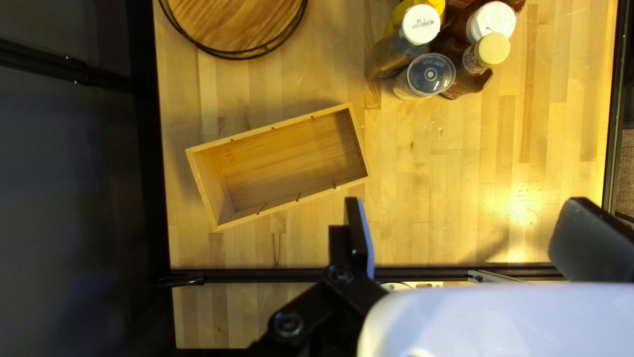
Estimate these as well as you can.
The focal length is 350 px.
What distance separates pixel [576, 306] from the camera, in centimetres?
The camera is 7.4 cm from pixel [576, 306].
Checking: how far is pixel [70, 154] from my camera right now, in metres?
Depth: 0.601 m.
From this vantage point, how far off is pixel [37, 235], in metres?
Pixel [37, 235] sits about 0.531 m away.
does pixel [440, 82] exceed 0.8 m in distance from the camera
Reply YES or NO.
NO.
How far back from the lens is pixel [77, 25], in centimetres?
It's about 63.5 cm away.
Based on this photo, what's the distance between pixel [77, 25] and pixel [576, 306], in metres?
Around 0.812 m.
